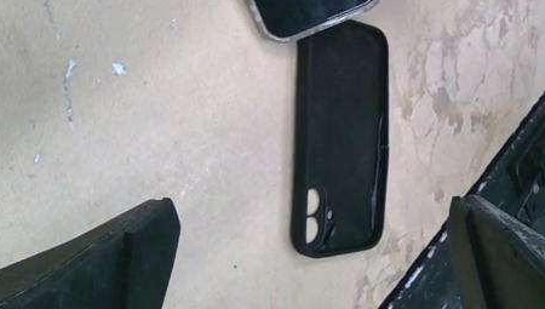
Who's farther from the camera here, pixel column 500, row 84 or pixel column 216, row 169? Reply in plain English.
Pixel column 500, row 84 is further.
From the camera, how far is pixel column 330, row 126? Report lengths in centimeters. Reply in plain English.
Depth: 33.2 centimetres.
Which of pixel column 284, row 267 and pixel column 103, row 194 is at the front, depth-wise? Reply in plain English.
Going with pixel column 103, row 194.
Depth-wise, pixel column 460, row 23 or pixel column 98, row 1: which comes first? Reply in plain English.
Pixel column 98, row 1 is in front.
